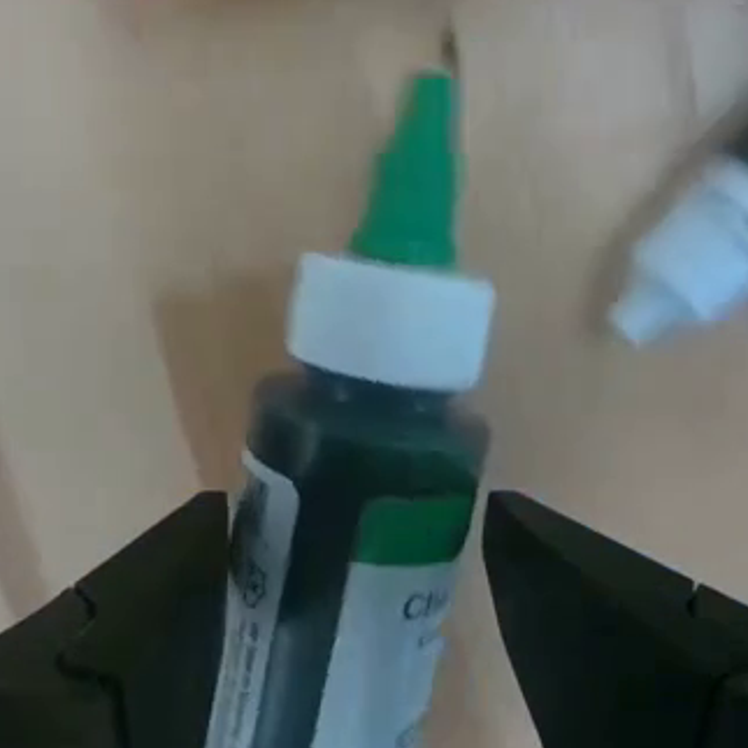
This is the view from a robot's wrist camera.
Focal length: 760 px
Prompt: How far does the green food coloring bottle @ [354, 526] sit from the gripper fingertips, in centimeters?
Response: About 1.3 centimeters

